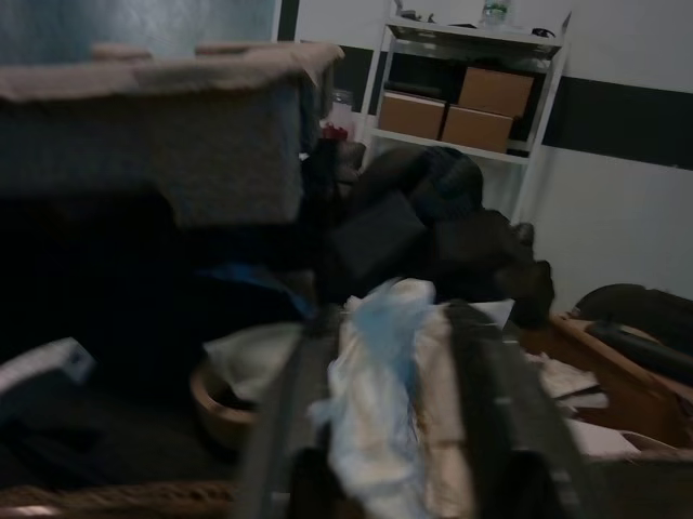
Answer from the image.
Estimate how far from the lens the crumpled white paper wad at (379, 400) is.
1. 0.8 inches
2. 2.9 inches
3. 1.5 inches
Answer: 2. 2.9 inches
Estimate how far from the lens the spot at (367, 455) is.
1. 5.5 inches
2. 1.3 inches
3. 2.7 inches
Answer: 3. 2.7 inches
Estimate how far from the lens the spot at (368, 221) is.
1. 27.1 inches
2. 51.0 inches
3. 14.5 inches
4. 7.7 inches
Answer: 4. 7.7 inches
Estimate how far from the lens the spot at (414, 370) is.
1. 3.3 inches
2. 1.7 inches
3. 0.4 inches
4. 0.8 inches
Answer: 1. 3.3 inches
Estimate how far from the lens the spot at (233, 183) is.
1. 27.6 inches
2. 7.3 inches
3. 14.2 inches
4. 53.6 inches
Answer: 2. 7.3 inches
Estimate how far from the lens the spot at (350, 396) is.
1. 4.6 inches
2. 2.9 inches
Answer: 2. 2.9 inches
